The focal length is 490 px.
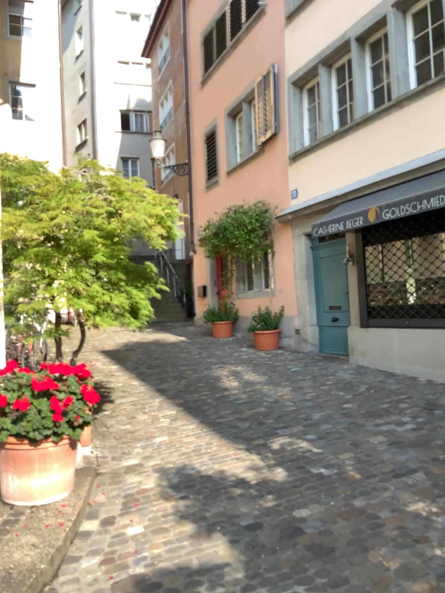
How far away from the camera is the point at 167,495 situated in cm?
321

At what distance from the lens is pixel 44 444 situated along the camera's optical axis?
2.94 meters

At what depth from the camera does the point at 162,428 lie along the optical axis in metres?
4.67

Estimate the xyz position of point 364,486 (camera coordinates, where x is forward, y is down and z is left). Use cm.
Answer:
(318, 124, -91)

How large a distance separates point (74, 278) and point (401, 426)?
3.04 meters

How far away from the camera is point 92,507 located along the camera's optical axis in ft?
10.1

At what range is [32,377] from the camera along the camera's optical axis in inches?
116

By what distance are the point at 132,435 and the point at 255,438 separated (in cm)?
112

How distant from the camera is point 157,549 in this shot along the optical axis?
8.47 feet

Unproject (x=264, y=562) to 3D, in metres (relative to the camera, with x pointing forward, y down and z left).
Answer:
(2.40, 1.31, -0.20)

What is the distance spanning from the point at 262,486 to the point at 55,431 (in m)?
1.39

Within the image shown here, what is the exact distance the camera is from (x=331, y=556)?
2.43 m

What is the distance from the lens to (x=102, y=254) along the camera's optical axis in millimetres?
3582

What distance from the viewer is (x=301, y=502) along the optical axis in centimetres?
301

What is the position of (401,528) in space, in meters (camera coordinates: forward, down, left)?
(2.67, 1.27, -0.96)

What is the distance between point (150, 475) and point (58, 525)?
3.09ft
